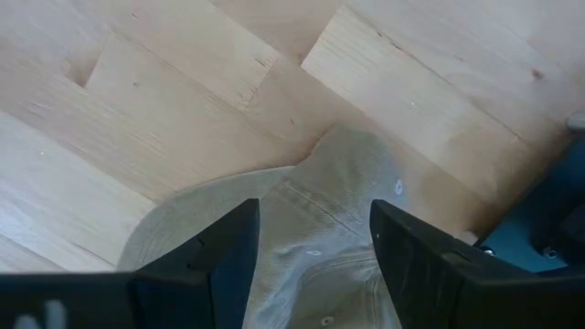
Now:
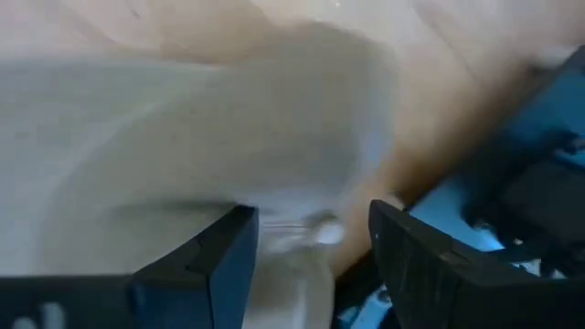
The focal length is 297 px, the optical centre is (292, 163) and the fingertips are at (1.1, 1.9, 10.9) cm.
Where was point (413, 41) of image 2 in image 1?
[466, 119]
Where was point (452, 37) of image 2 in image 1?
[496, 114]
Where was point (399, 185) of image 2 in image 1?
[473, 223]
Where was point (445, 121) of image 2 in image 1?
[504, 171]
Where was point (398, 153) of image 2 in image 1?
[467, 199]
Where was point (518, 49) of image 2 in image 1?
[553, 117]
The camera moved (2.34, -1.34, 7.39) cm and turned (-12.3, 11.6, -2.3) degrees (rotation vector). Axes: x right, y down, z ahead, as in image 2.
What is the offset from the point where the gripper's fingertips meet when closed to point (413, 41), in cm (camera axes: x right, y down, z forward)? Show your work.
In image 1: (466, 119)
Lens distortion: small
Without the rotation = (466, 119) rotated by (12.3, -11.6, 2.3) degrees = (402, 64)
Disparity in y = 64 - 41 = 23 px
Pixels from centre = 64 - 163 = -99 px
Depth = (focal length * move down - pixels from centre * move ahead) / disparity = (297 * (-1.34) - (-99) * 7.39) / 23 = (-397.98 - (-731.61)) / 23 = 333.63 / 23 = 14.5 cm
Right of the camera = (x - centre x) * depth / focal length = (413 - 292) * 14.5 / 297 = 5.9 cm
Down from the camera = (y - centre y) * depth / focal length = (41 - 163) * 14.5 / 297 = -6.0 cm
Offset = (right, down, depth) - fingertips = (5.9, -6.0, 14.5) - (1.1, 1.9, 10.9) = (4.8, -7.9, 3.6) cm
If I closed now, would that point be between the fingertips? no
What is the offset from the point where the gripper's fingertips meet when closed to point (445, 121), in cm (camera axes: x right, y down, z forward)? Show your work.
In image 1: (504, 171)
Lens distortion: small, but the parallax is too slight for a reliable depth
Estimated depth: about 16.1 cm
Right of the camera = (x - centre x) * depth / focal length = (445 - 292) * 16.1 / 297 = 8.3 cm
Down from the camera = (y - centre y) * depth / focal length = (121 - 163) * 16.1 / 297 = -2.3 cm
Offset = (right, down, depth) - fingertips = (8.3, -2.3, 16.1) - (1.1, 1.9, 10.9) = (7.2, -4.2, 5.2) cm
If I closed now, would that point be between the fingertips? no
